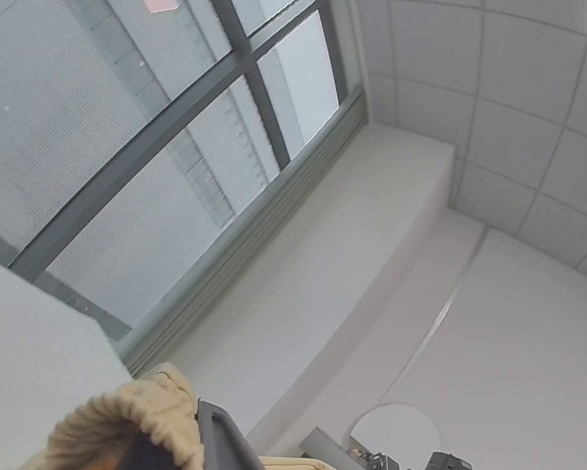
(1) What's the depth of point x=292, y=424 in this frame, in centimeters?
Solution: It's about 236.4 centimeters away.
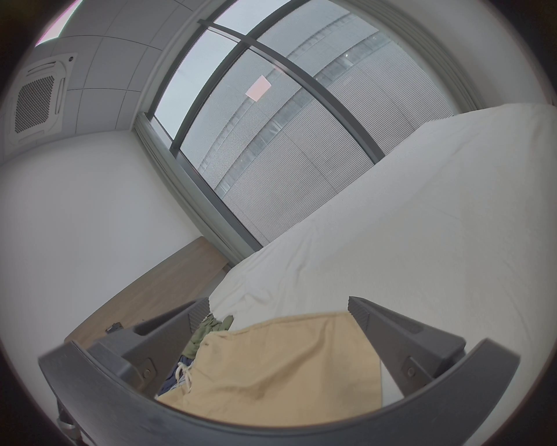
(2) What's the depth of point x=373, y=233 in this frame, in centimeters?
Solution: It's about 30.8 centimeters away.
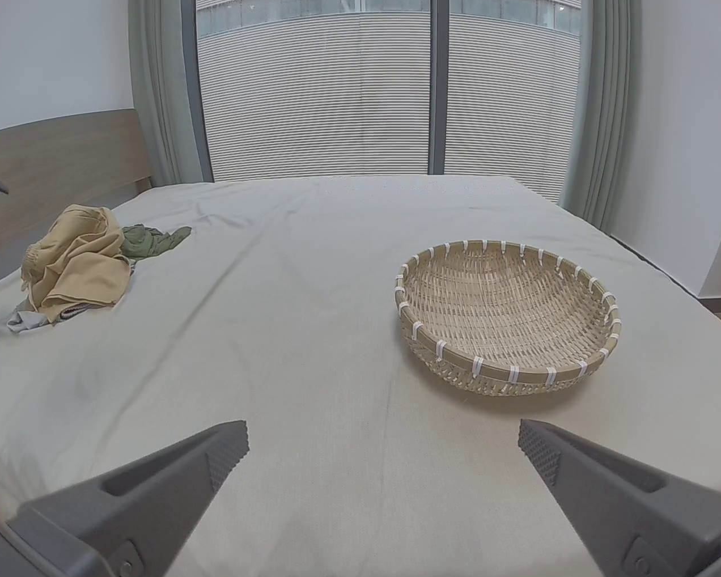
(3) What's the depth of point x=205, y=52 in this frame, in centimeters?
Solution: It's about 135.6 centimeters away.
